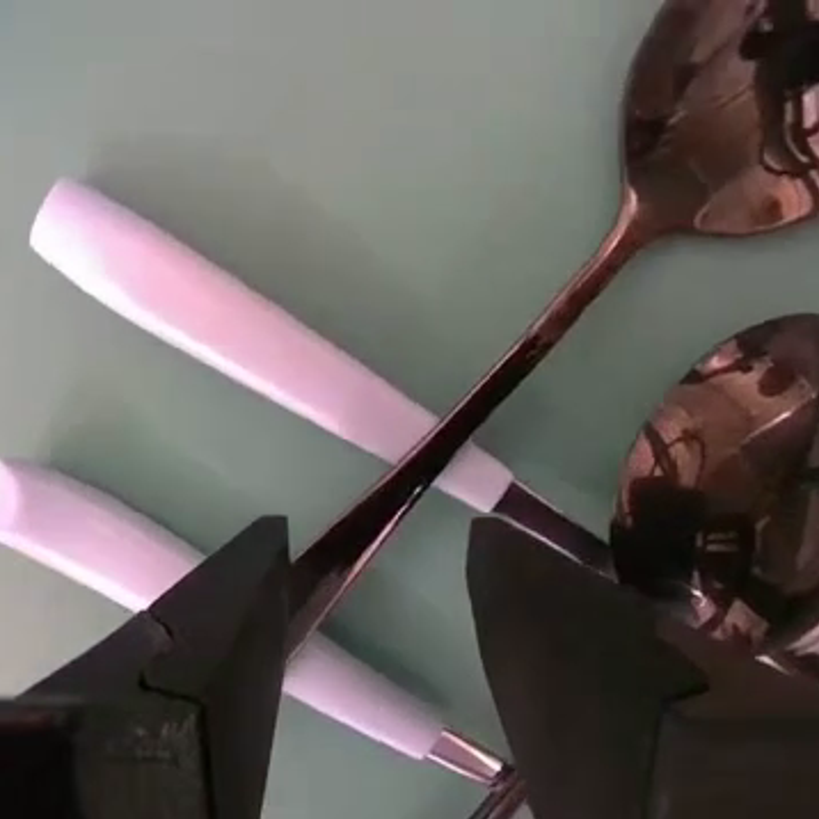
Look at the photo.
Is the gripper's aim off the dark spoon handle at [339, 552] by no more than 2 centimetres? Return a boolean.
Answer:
True
